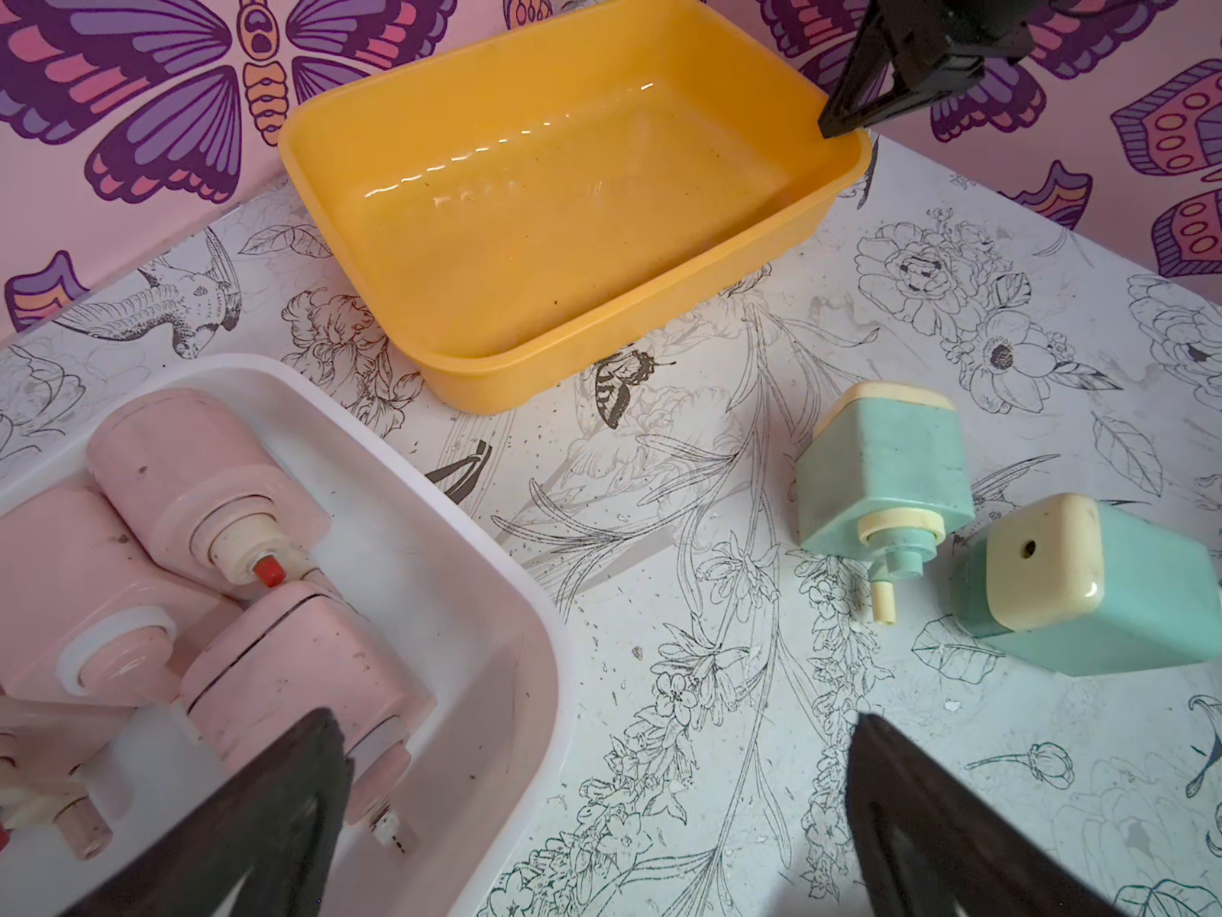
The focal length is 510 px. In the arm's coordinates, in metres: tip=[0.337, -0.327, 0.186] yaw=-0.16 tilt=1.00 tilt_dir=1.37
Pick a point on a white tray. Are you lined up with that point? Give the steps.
White tray: pixel (410, 556)
Spot straight below the gripper: (577, 757)
Gap right in the image ≈ -0.091 m
Gap up in the image ≈ 0.088 m
Image right, in the arm's axes = (cos(yaw), sin(yaw)) = (cos(-0.16), sin(-0.16)) = (0.987, -0.159)
Image up, in the arm's axes = (-sin(yaw), cos(yaw)) = (0.159, 0.987)
Move = gap right · image right + gap up · image up = -0.091 · (0.987, -0.159) + 0.088 · (0.159, 0.987) = (-0.076, 0.101) m
Goal = tip + move = (0.337, -0.327) + (-0.076, 0.101) = (0.261, -0.226) m
Distance to move = √((-0.076)² + 0.101²) = 0.126 m
Lined up (within 0.02 m)? 0.126 ≥ 0.02, so no
